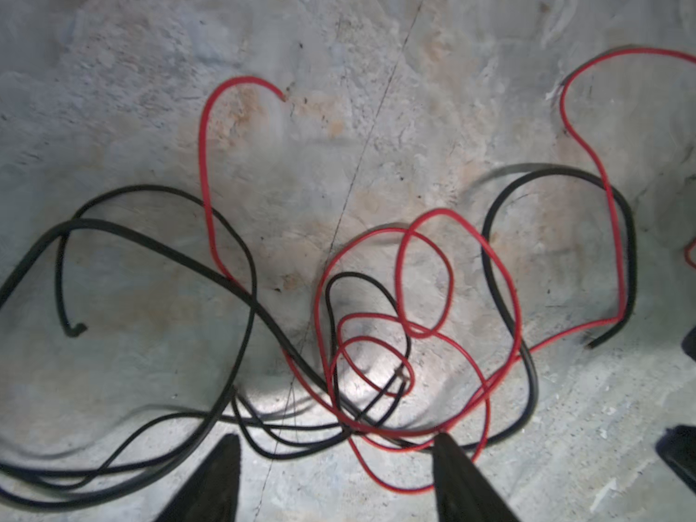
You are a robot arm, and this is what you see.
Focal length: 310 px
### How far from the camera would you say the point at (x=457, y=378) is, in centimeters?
About 14.9 cm.

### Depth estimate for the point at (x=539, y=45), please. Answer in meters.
About 0.142 m.

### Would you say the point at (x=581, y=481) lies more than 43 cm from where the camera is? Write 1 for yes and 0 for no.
0

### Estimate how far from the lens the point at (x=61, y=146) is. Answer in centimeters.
About 10.2 cm.

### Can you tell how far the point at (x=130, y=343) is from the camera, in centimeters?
About 11.2 cm.

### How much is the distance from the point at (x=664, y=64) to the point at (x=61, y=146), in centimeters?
About 26.0 cm.

